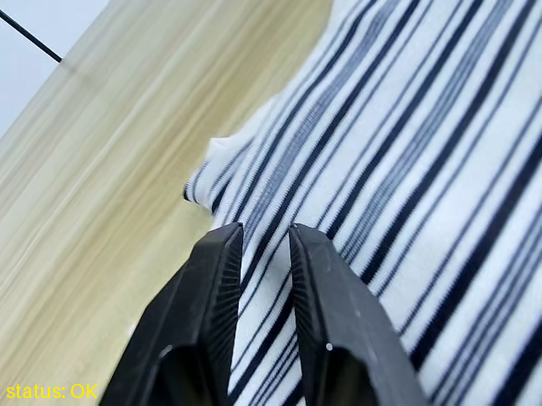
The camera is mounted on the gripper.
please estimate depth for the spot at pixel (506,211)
74 millimetres
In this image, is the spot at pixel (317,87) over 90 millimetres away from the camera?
Yes
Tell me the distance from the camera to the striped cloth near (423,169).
90 millimetres
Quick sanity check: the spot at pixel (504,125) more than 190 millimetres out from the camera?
No
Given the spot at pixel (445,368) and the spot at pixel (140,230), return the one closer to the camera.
The spot at pixel (445,368)
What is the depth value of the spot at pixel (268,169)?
123 millimetres
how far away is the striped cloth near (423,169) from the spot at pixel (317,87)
69 millimetres
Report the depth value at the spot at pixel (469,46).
100 millimetres
